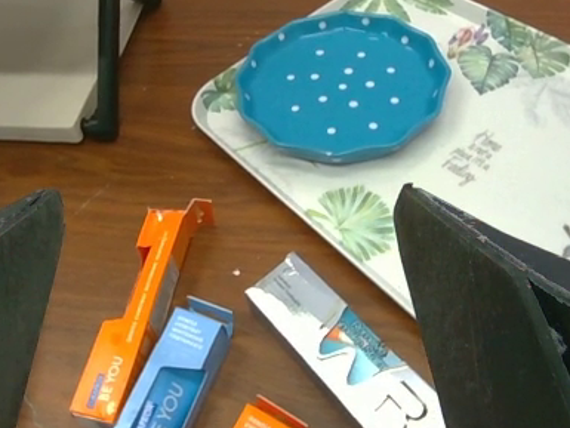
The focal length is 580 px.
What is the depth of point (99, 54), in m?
0.560
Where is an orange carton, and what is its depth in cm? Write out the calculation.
Position in the image: (123, 344)
Edges: (82, 423), (183, 211)
Size in the image = √((183 − 82)² + (423 − 211)²) = 235 px
Physical size ≈ 16.2 cm
Depth = focal length × physical size / size in the image = 580 × 16.2 / 235 = 40.0 cm
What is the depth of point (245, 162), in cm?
51.8
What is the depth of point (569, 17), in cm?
58.9
